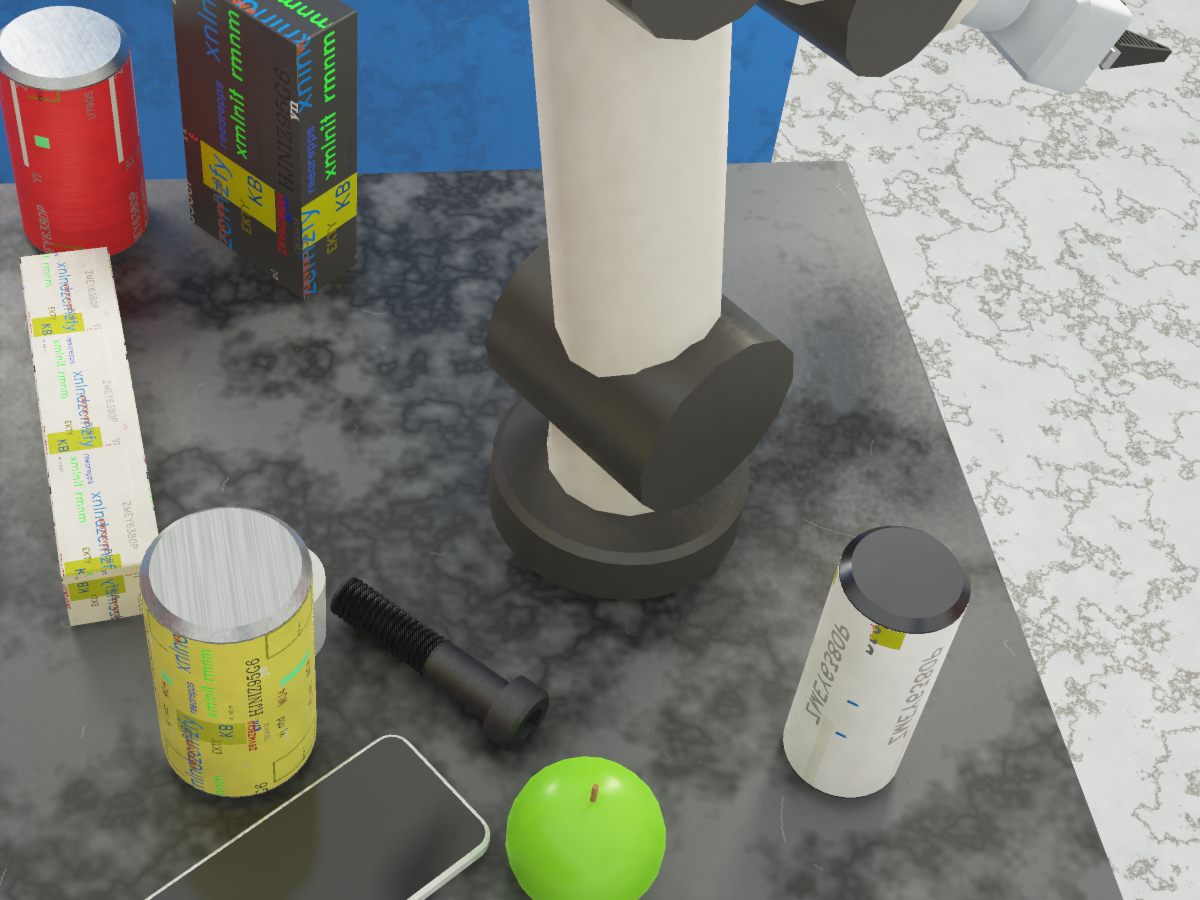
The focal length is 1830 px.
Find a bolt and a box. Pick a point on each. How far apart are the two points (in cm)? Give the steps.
Bolt: pixel (445, 665), depth ~ 80.6 cm
Box: pixel (89, 432), depth ~ 85.3 cm
Difference across the image ~ 19.8 cm
Depth difference = 85.3 - 80.6 = 4.7 cm
Straight-line distance = sqrt(difference across the image**2 + depth difference**2) = sqrt(19.8**2 + 4.7**2) = 20.4 cm
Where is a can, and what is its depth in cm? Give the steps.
Position in the image: (874, 659)
Opposite edges: (813, 642), (934, 682)
Size in pixels = sqrt((934 - 813)**2 + (682 - 642)**2) = 127 px
Actual size ~ 5.1 cm
Depth = focal length * actual size / size in pixels = 1830 * 5.1 / 127 = 73.5 cm
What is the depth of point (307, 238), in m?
0.947
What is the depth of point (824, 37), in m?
0.822
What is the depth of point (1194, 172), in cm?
256.9
